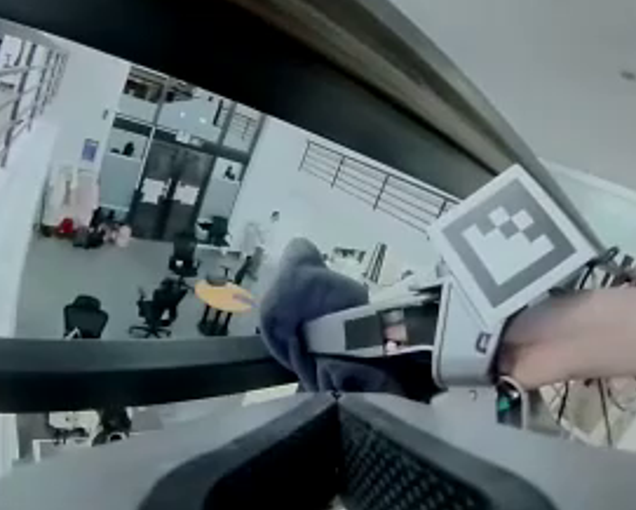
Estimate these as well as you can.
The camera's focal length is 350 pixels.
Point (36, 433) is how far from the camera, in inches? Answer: Somewhere near 106.1 in.
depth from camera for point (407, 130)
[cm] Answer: 23.4 cm or so.
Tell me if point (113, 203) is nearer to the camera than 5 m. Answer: No
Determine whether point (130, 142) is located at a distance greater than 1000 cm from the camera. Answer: No
